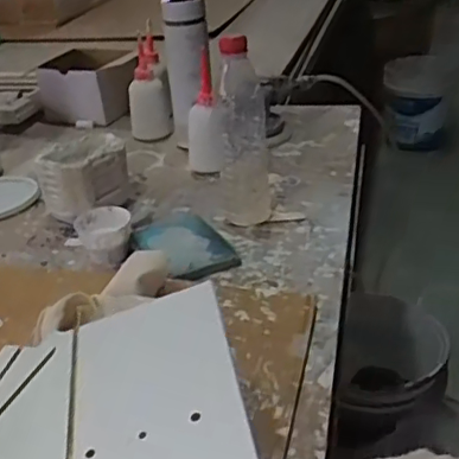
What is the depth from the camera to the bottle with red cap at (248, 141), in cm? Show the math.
Edges: (234, 35), (249, 226)
Actual size parallel to the image plane ~ 23.3 cm
Size in pixels = sqrt((249 - 234)**2 + (226 - 35)**2) = 192 px
Focal length ~ 670 px
Depth = focal length * actual size / size in pixels = 670 * 23.3 / 192 = 81.3 cm
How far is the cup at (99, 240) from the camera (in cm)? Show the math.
Edges: (110, 205), (110, 266)
Actual size parallel to the image plane ~ 7.1 cm
Size in pixels = 266 - 205 = 61 px
Depth = focal length * actual size / size in pixels = 670 * 7.1 / 61 = 78.0 cm
